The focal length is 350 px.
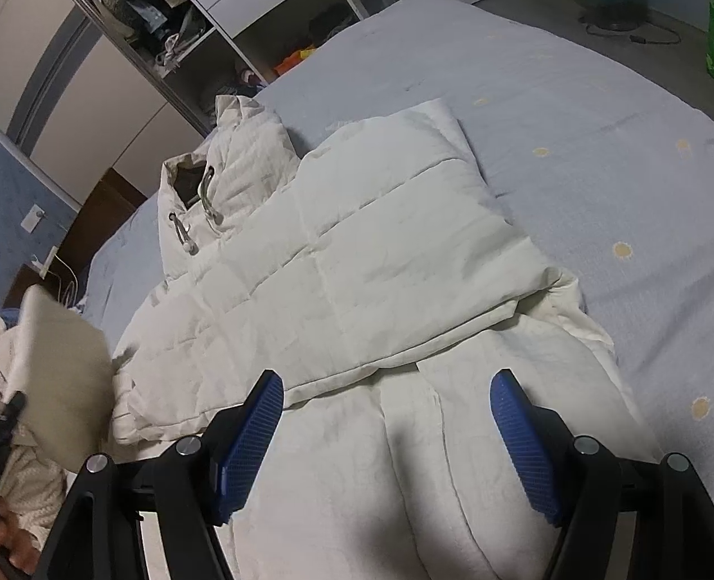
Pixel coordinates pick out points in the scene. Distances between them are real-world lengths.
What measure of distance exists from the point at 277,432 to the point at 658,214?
29.0 cm

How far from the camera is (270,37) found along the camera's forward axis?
150.7 centimetres

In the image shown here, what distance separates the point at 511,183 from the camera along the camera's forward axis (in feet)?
0.772

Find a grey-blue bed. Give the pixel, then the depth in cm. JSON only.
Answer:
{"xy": [643, 193], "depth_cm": 16.7}

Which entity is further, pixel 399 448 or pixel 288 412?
pixel 288 412

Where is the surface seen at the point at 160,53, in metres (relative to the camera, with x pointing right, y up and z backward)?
(-0.966, 1.106, -1.163)

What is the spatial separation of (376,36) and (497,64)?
0.405 metres

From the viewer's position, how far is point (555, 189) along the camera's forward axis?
0.690ft

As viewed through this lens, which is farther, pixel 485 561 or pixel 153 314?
pixel 153 314

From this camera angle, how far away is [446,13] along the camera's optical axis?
512 mm

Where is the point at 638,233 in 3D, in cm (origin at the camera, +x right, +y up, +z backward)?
(17.2, 3.6, -15.9)

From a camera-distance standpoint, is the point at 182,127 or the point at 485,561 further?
the point at 182,127

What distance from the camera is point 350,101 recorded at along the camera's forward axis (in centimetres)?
47.0

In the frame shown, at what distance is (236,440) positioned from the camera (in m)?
0.080

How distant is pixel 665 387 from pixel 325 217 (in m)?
0.242

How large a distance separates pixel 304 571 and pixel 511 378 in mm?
150

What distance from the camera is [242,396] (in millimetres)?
235

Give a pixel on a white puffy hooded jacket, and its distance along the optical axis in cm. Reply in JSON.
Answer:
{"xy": [368, 260], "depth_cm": 20.6}

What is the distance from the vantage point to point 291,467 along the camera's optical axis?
0.188 meters
